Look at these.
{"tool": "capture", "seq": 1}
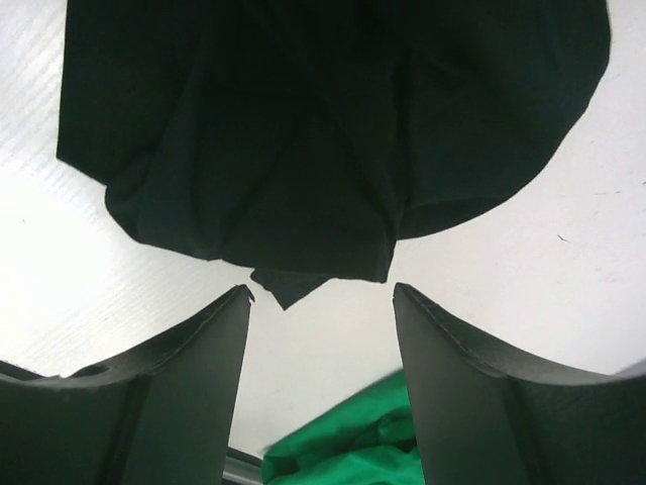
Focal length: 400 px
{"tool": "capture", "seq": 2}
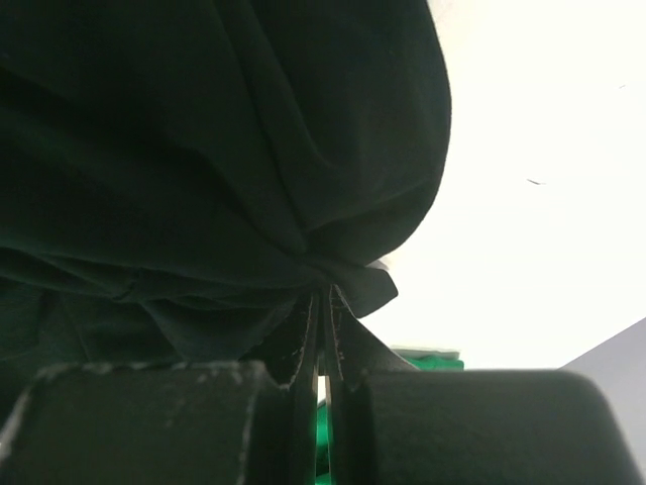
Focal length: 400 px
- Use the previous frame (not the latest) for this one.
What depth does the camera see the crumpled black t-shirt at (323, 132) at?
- 15.8 cm
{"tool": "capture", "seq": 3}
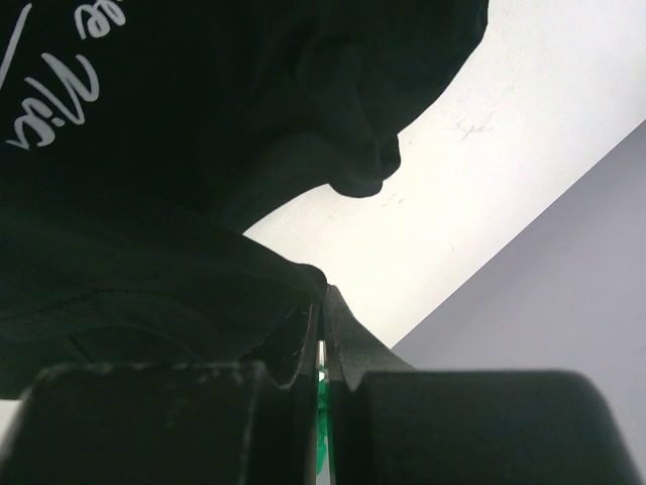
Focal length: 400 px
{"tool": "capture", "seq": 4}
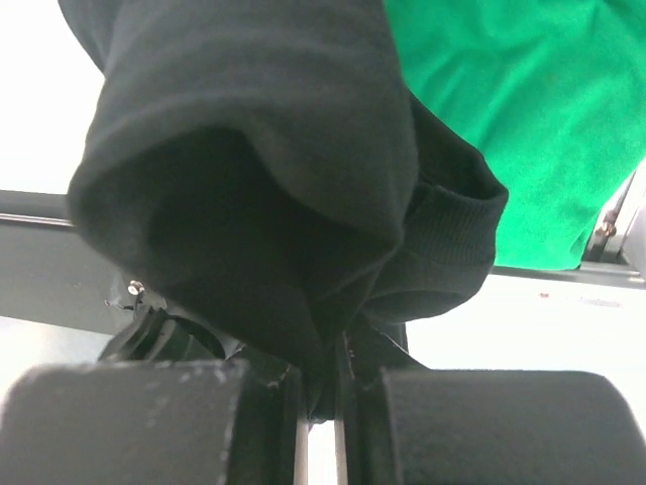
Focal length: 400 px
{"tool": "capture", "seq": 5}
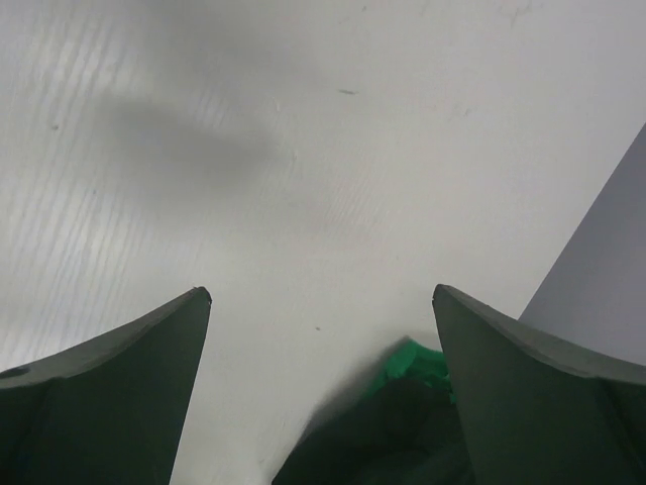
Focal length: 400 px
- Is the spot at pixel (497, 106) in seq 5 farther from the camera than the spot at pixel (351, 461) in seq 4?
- yes
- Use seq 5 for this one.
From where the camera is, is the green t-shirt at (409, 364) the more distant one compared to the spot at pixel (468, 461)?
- yes
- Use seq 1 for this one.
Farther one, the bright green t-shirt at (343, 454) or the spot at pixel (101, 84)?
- the bright green t-shirt at (343, 454)
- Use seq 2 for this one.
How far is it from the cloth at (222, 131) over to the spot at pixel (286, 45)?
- 2.7 cm
